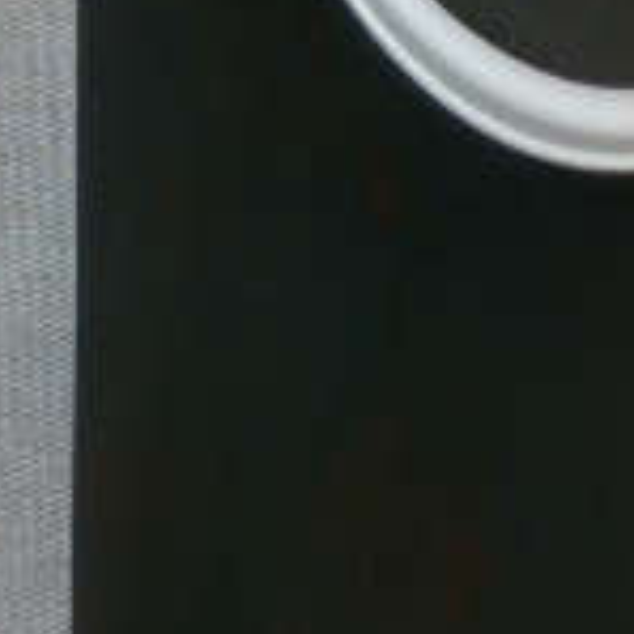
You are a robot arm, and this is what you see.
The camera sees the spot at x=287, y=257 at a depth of 417mm.
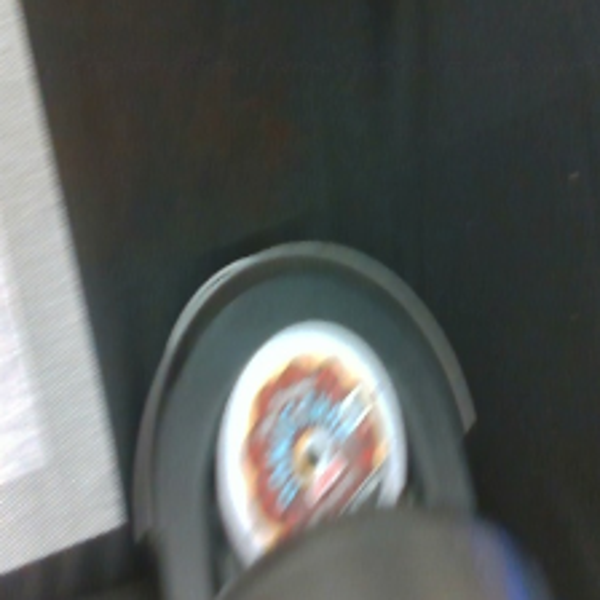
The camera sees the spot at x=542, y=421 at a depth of 501mm.
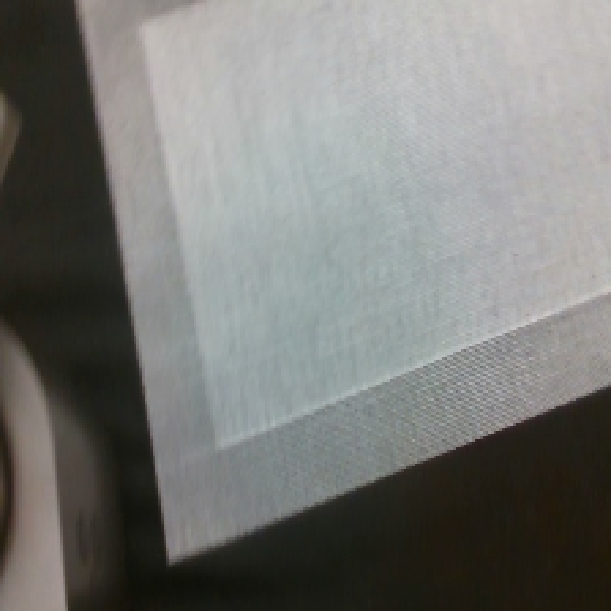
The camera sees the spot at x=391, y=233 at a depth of 483mm.
